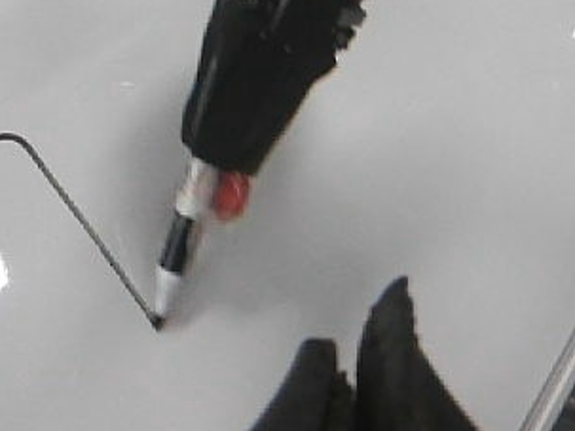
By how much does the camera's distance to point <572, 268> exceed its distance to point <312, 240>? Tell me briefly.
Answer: About 8cm.
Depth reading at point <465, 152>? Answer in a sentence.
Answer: Its depth is about 57cm.
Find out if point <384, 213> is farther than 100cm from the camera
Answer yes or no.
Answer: No
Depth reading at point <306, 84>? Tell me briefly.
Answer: Roughly 41cm.
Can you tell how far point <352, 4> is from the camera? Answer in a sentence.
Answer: Point <352, 4> sits about 39cm away.
